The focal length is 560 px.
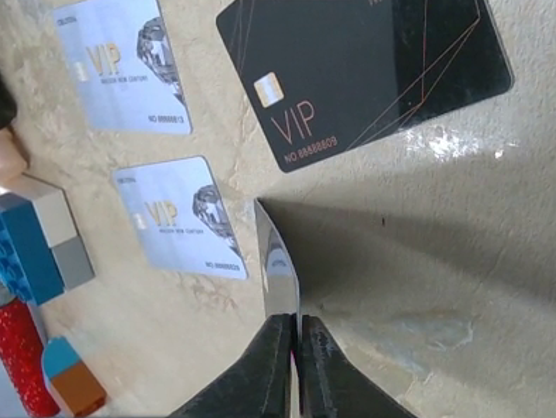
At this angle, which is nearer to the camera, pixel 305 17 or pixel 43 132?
pixel 305 17

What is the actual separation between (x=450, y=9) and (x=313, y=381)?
8.6 centimetres

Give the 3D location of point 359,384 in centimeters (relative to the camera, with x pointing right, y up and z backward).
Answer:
(1.4, -3.0, -9.2)

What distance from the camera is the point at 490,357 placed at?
0.506 feet

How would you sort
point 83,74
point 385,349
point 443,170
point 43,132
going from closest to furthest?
point 443,170 → point 385,349 → point 83,74 → point 43,132

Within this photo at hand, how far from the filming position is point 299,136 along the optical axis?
176mm

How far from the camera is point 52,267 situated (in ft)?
1.126

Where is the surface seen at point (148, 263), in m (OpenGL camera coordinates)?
(-0.068, -0.029, -0.296)

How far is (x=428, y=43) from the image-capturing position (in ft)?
0.433

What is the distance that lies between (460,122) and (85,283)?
292 mm

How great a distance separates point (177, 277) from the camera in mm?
278

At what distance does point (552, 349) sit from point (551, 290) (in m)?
0.018

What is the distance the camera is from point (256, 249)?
218mm

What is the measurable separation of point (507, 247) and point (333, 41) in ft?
0.231

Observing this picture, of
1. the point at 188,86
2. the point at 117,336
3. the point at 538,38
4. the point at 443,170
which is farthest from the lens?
the point at 117,336

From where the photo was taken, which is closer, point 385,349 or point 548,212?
point 548,212

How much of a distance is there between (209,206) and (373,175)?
0.294ft

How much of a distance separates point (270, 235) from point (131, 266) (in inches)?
5.49

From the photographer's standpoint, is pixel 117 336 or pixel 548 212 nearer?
pixel 548 212

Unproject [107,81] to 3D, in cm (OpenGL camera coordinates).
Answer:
(-7.3, 5.4, -24.7)

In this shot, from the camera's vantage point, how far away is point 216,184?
219 mm

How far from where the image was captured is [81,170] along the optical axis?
1.013ft

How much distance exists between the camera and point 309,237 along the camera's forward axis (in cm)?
19.1
